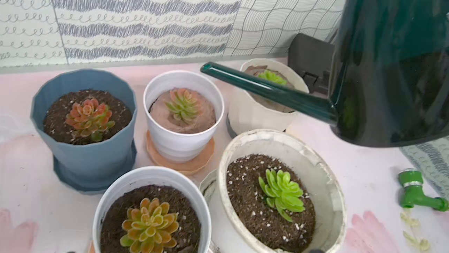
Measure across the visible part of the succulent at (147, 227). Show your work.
True span ~ 5.3 cm
Edges: (135, 208), (163, 250)
Apparent span = sqrt((163 - 135)**2 + (250 - 208)**2) = 50 px
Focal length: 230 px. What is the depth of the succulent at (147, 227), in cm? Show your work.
Depth = focal length * true span / apparent span = 230 * 5.3 / 50 = 24.4 cm
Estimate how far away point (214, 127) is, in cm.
35.2
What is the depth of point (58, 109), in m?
0.348
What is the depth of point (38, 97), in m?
0.320
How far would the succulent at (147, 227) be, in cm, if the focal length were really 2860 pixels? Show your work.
Depth = focal length * true span / apparent span = 2860 * 5.3 / 50 = 303.2 cm
